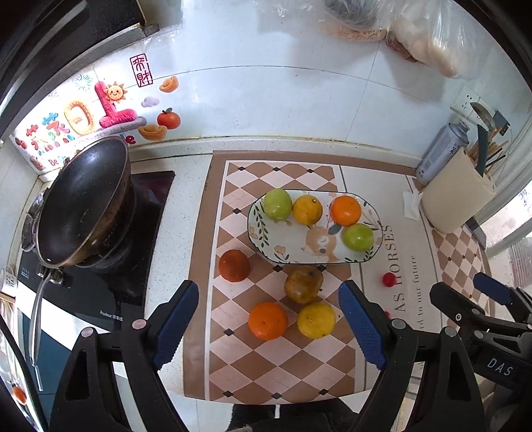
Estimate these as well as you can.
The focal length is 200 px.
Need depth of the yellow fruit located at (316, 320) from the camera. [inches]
Around 10.9 in.
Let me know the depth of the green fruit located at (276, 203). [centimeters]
The green fruit located at (276, 203) sits about 37.0 cm away.
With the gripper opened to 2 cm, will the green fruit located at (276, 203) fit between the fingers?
Nope
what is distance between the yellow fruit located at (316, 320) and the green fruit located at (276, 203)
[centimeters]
Estimated: 21.3 cm.
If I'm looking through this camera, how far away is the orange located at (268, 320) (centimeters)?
Approximately 28.5 cm.
